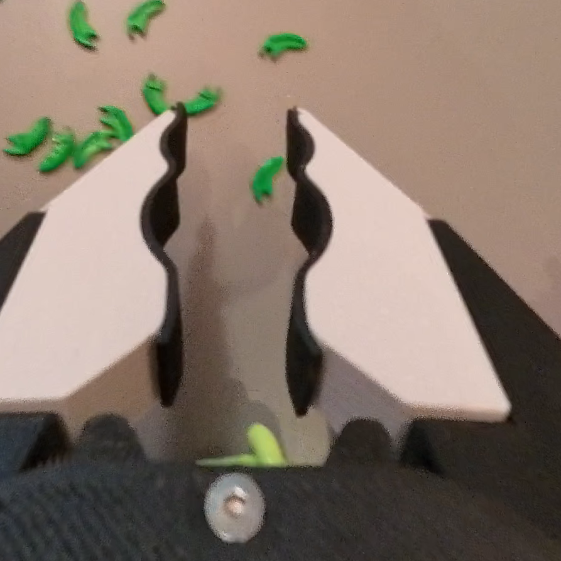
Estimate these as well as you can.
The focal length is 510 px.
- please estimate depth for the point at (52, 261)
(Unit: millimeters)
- 82mm from the camera.
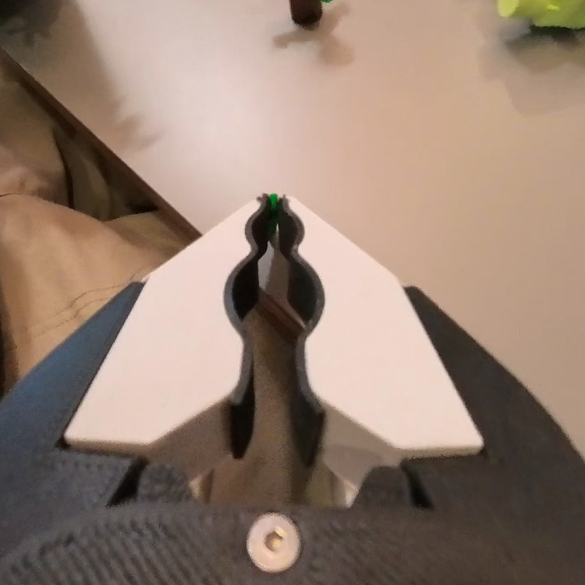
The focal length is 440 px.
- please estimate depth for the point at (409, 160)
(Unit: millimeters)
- 164mm from the camera.
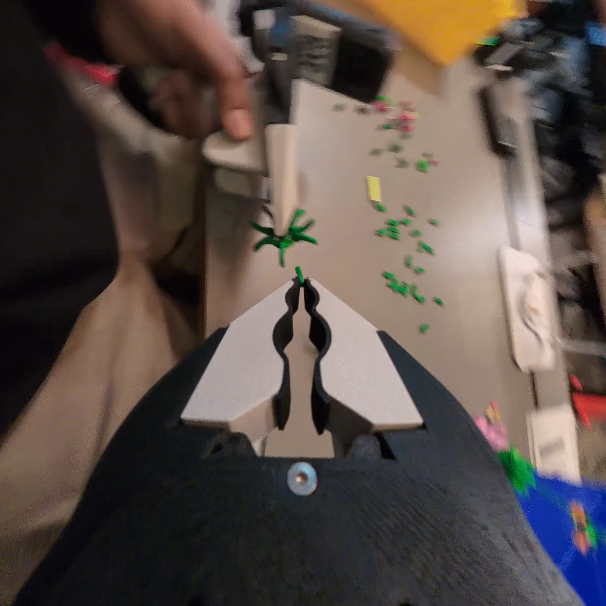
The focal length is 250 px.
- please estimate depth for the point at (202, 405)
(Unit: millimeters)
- 68mm from the camera.
